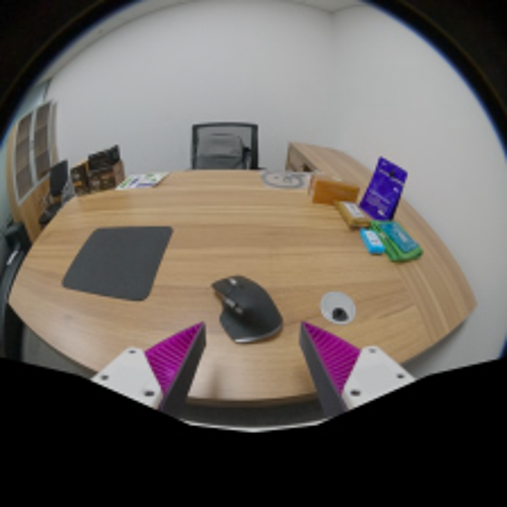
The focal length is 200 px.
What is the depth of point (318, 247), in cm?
42.1
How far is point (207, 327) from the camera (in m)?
0.270
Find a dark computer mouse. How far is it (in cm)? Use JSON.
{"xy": [250, 313], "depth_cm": 25.3}
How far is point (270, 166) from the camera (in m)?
1.814
